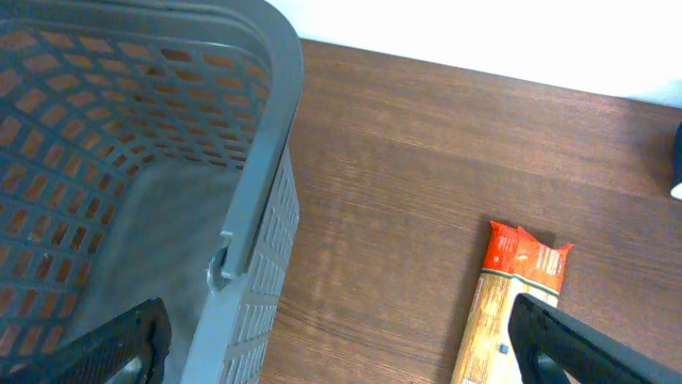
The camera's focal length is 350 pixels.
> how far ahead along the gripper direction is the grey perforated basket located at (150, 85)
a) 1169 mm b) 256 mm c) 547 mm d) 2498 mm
b
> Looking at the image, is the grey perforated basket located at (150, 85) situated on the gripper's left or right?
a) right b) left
b
